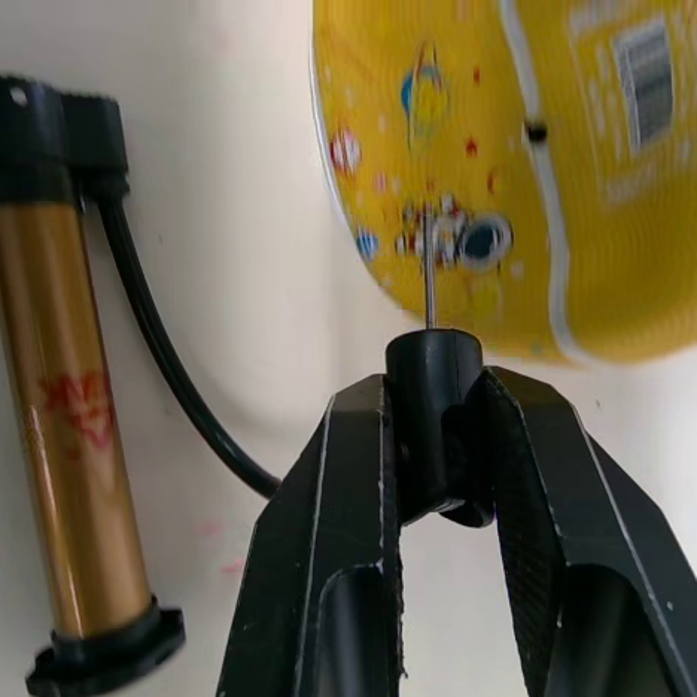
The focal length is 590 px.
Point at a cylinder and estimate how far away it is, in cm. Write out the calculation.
Position in the image: (36, 239)
Endpoints: (30, 205), (106, 631)
Size in pixels = sqrt((106 - 30)^2 + (631 - 205)^2) = 433 px
True size: about 12.1 cm
Depth = focal length * true size / size in pixels = 590 * 12.1 / 433 = 16.5 cm
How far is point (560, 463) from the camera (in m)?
0.070
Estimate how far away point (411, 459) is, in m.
0.092
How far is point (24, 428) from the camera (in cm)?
16.0
